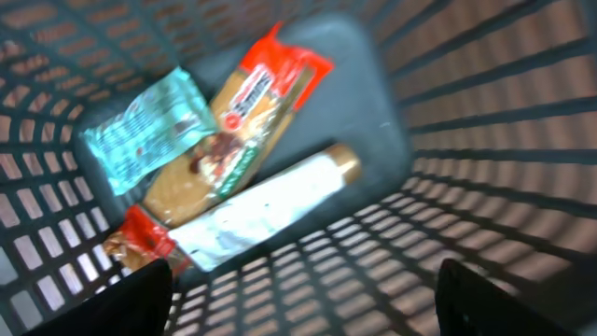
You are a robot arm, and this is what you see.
<question>offset fingertips→the snack pack at <281, 71>, gripper frame, all three axes
Reply in plain English.</question>
<answer>20 mm left, 24 mm up and 260 mm forward, gripper frame.</answer>
<question>How far from the tips of my gripper is the teal packet? Reply in plain English.</question>
<answer>Estimated at 277 mm.</answer>
